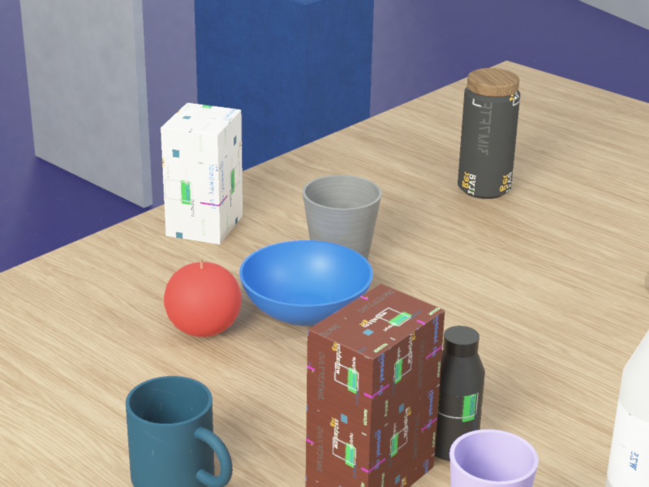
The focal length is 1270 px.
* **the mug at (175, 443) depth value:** 3.4 feet
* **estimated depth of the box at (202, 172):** 4.6 feet
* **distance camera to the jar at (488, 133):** 5.0 feet
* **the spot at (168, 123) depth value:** 4.6 feet
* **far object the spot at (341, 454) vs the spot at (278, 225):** the spot at (278, 225)
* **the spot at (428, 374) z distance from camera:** 3.4 feet
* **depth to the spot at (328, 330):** 3.2 feet
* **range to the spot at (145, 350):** 4.1 feet
